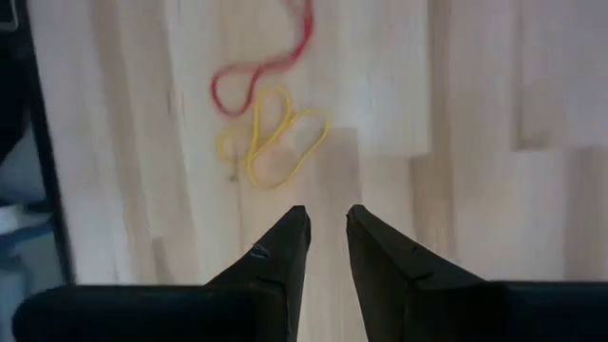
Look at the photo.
> So which is further, the point at (163, 86) or the point at (44, 96)?
a. the point at (163, 86)
b. the point at (44, 96)
b
> How long would a straight line from the point at (44, 96) to the point at (163, 86) be?
a. 0.08 m
b. 0.03 m
c. 0.13 m
d. 0.05 m
c
> Please report the distance between the lens and the point at (127, 278).
a. 0.27 m
b. 0.41 m
a
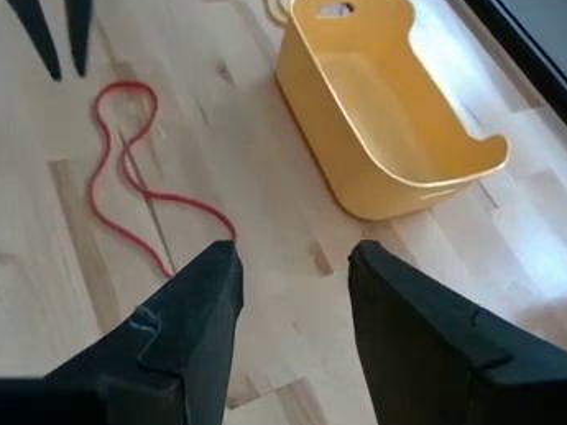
> So which is further, the point at (306, 145) or the point at (30, 337)?
a. the point at (306, 145)
b. the point at (30, 337)
a
> How long would a straight line from the point at (55, 232) to the point at (306, 145) be?
a. 0.16 m
b. 0.03 m
c. 0.08 m
d. 0.36 m
a
> Please report the distance between the lens and the point at (127, 360).
a. 0.06 m
b. 0.03 m
c. 0.13 m
a
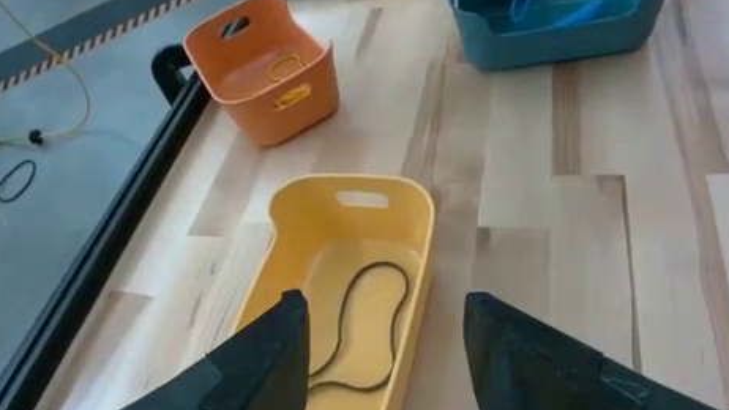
> So which is further, the point at (259, 178) or the point at (474, 257)?
a. the point at (259, 178)
b. the point at (474, 257)
a
> How long would a straight line from the point at (474, 257) to the point at (109, 8) be?
a. 1.03 m
b. 5.83 m
c. 1.84 m
d. 3.27 m
d
> Please report the distance between the lens and the point at (379, 139).
a. 0.22 m
b. 0.41 m
b
